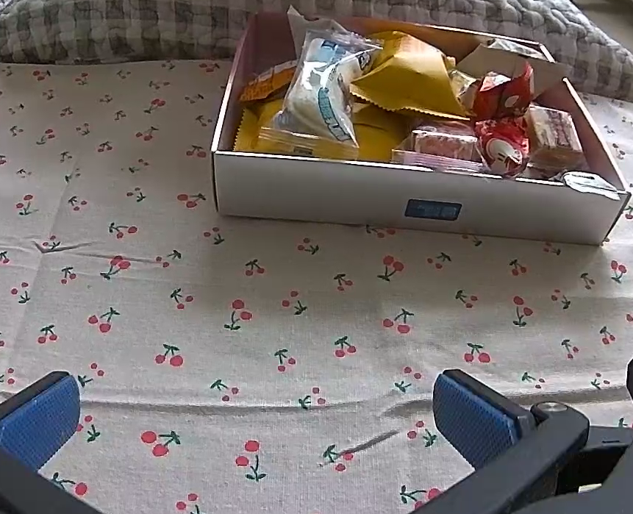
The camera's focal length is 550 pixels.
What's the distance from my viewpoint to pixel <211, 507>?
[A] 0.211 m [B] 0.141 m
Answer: A
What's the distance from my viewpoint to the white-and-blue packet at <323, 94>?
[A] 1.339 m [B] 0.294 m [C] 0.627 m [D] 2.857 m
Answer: B
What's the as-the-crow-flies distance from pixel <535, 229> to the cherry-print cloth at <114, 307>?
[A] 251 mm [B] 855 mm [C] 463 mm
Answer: A
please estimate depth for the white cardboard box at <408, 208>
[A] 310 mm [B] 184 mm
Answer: A
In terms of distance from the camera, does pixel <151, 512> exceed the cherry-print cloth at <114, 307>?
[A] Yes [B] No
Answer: B
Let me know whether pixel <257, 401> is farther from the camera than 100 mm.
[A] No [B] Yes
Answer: B
